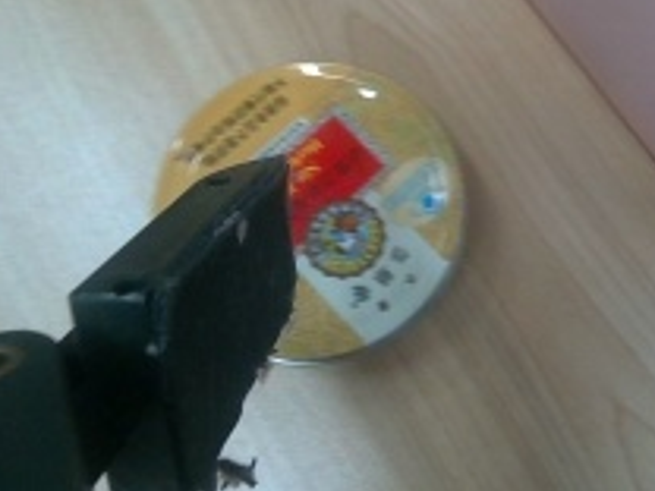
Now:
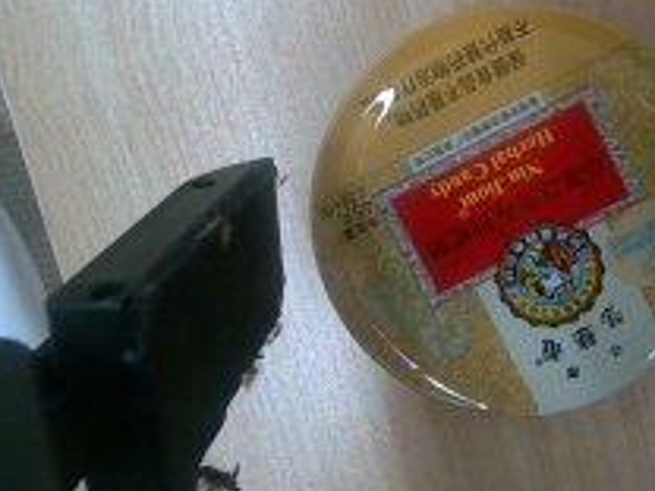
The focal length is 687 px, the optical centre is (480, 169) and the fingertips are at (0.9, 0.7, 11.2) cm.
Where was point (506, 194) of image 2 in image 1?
[298, 191]
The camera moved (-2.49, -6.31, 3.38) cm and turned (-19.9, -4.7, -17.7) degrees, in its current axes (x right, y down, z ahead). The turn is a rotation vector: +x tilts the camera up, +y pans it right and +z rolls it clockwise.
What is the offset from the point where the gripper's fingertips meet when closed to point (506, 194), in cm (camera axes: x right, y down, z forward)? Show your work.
In image 1: (298, 191)
Lens distortion: small
Without the rotation = (298, 191) rotated by (19.9, 4.7, 17.7) degrees = (387, -101)
Shift in y = -101 - 194 = -295 px
Pixels from centre = -101 - 169 = -270 px
Depth = (focal length * move down - pixels from centre * move ahead) / shift = (687 * (-6.31) - (-270) * 3.38) / (-295) = (-4334.97 - (-912.6)) / (-295) = -3422.37 / (-295) = 11.6 cm
Right of the camera = (x - centre x) * depth / focal length = (506 - 480) * 11.6 / 687 = 0.4 cm
Down from the camera = (y - centre y) * depth / focal length = (194 - 169) * 11.6 / 687 = 0.4 cm
From the fingertips = (right, down, depth) - fingertips = (0.4, 0.4, 11.6) - (0.9, 0.7, 11.2) = (-0.5, -0.3, 0.4) cm
Between the fingers? yes
